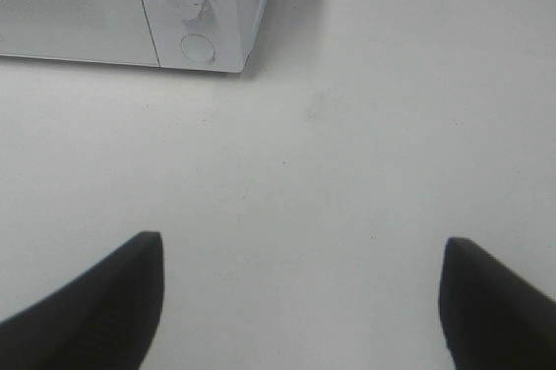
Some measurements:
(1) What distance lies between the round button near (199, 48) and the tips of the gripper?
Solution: Approximately 42.9 centimetres.
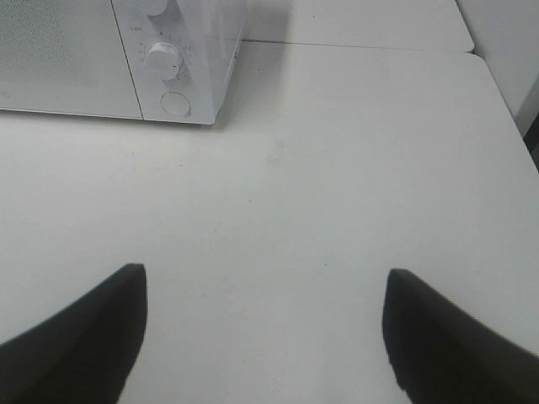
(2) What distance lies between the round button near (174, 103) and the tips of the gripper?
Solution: Approximately 42.8 centimetres.
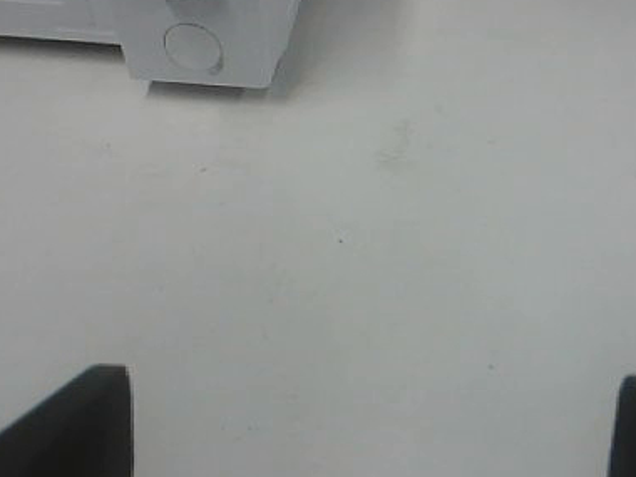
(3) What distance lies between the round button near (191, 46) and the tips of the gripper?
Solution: Approximately 42.8 centimetres.
